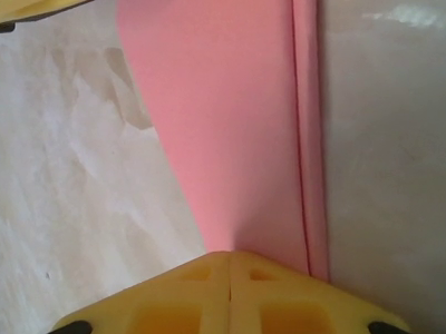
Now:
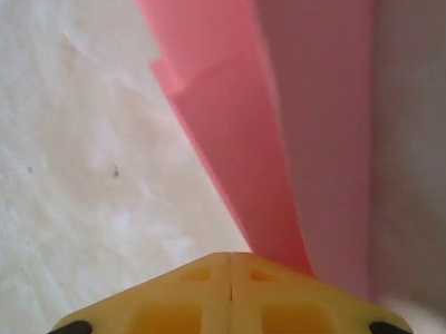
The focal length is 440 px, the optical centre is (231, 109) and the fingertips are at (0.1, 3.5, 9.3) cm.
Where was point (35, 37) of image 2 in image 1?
[47, 145]
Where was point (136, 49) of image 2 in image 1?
[144, 187]
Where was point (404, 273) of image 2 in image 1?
out of view
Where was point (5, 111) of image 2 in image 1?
[23, 210]
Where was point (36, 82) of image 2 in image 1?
[49, 190]
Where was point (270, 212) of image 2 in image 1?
out of view
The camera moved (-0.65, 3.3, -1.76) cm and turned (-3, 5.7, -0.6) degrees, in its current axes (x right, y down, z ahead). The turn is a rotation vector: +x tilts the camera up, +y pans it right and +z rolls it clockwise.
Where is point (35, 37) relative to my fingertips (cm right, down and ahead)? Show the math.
Match in image 1: (47, 145)
Lens distortion: small
Without the rotation = (47, 145) rotated by (3, -5.7, 0.6) degrees = (-6, 121)
Shift in y = 121 − 37 = 84 px
Pixels from centre = 121 − 109 = 12 px
Depth = (focal length × move down − pixels from centre × move ahead) / shift = (440 × 3.3 − 12 × (-1.76)) / 84 = (1452 − (-21.12)) / 84 = 1473.12 / 84 = 17.5 cm
Right of the camera = (x − centre x) × depth / focal length = (35 − 231) × 17.5 / 440 = -7.8 cm
Down from the camera = (y − centre y) × depth / focal length = (37 − 109) × 17.5 / 440 = -2.9 cm
From the fingertips = (right, down, depth) − fingertips = (-7.8, -2.9, 17.5) − (0.1, 3.5, 9.3) = (-7.9, -6.4, 8.2) cm
Between the fingers? no
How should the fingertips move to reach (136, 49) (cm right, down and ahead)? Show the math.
Match in image 1: (144, 187)
Lens distortion: small
Without the rotation = (144, 187) rotated by (3, -5.7, 0.6) degrees = (98, 164)
Shift in y = 164 − 49 = 115 px
Pixels from centre = 164 − 109 = 55 px
Depth = (focal length × move down − pixels from centre × move ahead) / shift = (440 × 3.3 − 55 × (-1.76)) / 115 = (1452 − (-96.8)) / 115 = 1548.8 / 115 = 13.5 cm
Right of the camera = (x − centre x) × depth / focal length = (136 − 231) × 13.5 / 440 = -2.9 cm
Down from the camera = (y − centre y) × depth / focal length = (49 − 109) × 13.5 / 440 = -1.8 cm
From the fingertips = (right, down, depth) − fingertips = (-2.9, -1.8, 13.5) − (0.1, 3.5, 9.3) = (-3.0, -5.3, 4.2) cm
Between the fingers? no
